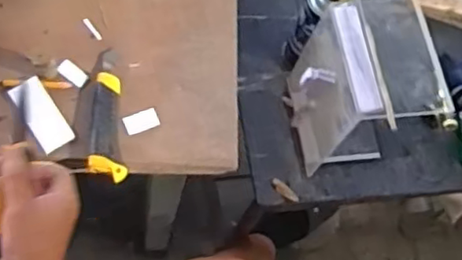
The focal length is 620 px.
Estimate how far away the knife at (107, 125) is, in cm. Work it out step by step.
Edge pixels: (106, 52), (116, 183)
Physical size parallel to the image plane ≈ 15.6 cm
Size in pixels = √((116 − 106)² + (183 − 52)²) = 131 px
Depth = focal length × physical size ÷ size in pixels = 620 × 15.6 ÷ 131 = 73.8 cm
